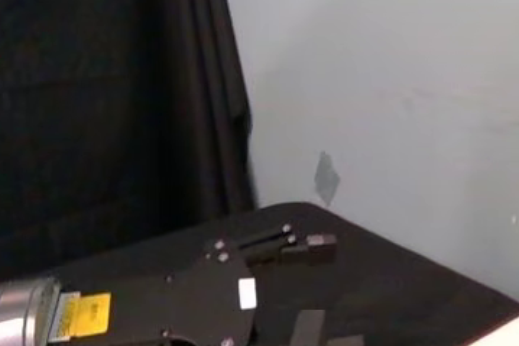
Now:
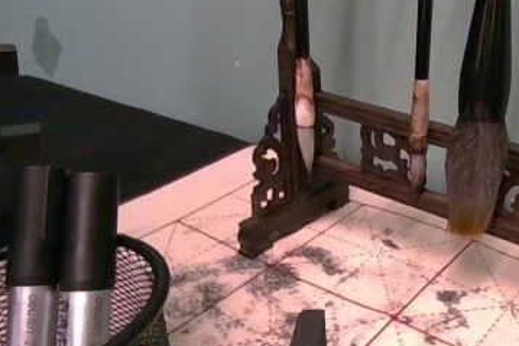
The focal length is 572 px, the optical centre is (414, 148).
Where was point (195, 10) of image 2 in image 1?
[474, 163]
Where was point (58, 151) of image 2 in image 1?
[340, 298]
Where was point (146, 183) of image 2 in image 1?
out of view
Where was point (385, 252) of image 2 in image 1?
out of view
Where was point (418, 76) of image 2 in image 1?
out of view
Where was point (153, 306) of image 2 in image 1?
out of view
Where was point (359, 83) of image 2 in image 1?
out of view
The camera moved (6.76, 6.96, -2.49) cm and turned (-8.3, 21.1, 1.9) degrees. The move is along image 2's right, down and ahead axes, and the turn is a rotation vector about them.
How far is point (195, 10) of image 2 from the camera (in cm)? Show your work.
Same point in image 1: (474, 163)
Lens distortion: small
Without the rotation = (474, 163) rotated by (8.3, -21.1, -1.9) degrees = (258, 80)
Disparity in y = 80 - 10 = 70 px
Pixels from centre = 80 - 148 = -68 px
Depth = (focal length * move down - pixels from centre * move ahead) / disparity = (572 * 6.96 - (-68) * (-2.49)) / 70 = (3981.12 - 169.32) / 70 = 3811.8 / 70 = 54.5 cm
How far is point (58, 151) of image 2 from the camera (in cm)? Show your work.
Same point in image 1: (340, 298)
Lens distortion: small
Without the rotation = (340, 298) rotated by (8.3, -21.1, -1.9) degrees = (114, 230)
Disparity in y = 230 - 151 = 79 px
Pixels from centre = 230 - 148 = 82 px
Depth = (focal length * move down - pixels from centre * move ahead) / disparity = (572 * 6.96 - 82 * (-2.49)) / 79 = (3981.12 - (-204.18)) / 79 = 4185.3 / 79 = 53.0 cm
